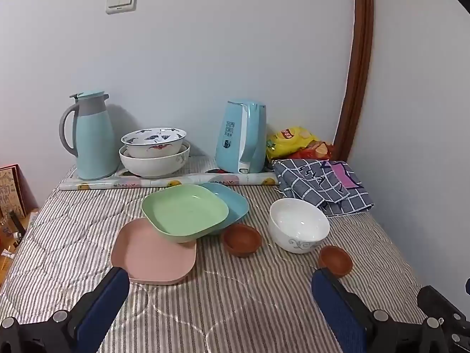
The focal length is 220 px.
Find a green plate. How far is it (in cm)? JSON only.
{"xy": [184, 212], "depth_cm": 41.9}
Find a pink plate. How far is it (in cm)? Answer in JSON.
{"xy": [150, 258], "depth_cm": 35.3}
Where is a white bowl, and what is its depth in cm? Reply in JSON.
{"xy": [298, 225], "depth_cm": 42.4}
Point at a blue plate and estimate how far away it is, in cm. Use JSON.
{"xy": [237, 202], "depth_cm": 47.7}
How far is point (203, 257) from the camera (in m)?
0.37
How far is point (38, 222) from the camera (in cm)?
38.3
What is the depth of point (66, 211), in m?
0.43
